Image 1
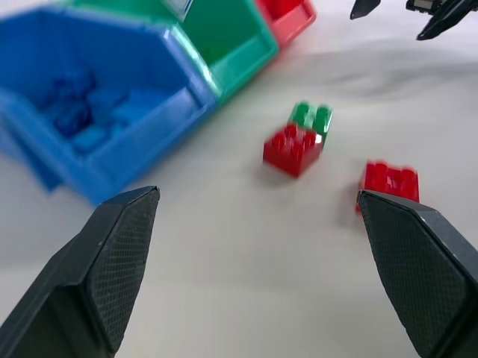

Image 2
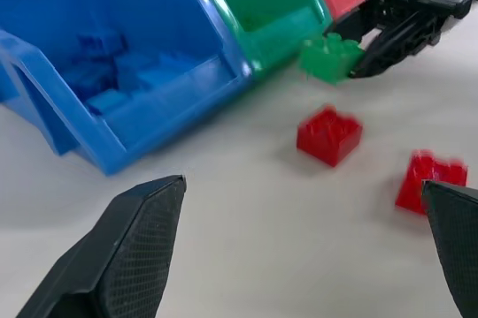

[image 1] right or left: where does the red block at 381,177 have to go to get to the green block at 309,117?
left
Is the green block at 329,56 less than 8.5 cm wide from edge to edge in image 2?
yes
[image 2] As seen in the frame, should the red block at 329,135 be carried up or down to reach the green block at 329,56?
up
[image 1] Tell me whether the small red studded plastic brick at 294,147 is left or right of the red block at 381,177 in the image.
left
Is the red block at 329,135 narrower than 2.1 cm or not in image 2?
no
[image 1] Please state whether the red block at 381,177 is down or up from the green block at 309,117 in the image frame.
down
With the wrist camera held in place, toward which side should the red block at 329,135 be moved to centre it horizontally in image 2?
left
